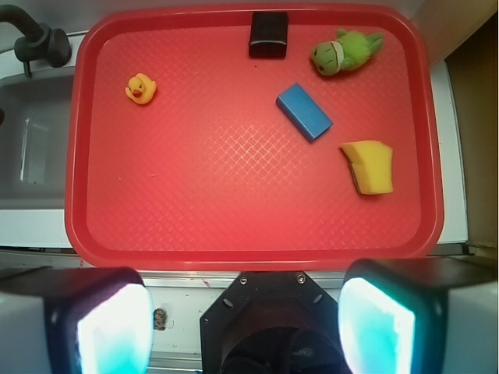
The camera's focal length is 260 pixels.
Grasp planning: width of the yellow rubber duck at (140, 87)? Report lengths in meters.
0.030m

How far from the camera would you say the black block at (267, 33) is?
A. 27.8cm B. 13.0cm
A

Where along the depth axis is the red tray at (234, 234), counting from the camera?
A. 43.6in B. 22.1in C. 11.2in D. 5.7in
C

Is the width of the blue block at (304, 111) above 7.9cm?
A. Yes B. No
B

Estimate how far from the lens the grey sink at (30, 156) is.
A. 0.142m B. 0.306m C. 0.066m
B

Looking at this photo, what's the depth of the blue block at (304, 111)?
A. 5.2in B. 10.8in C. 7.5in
B

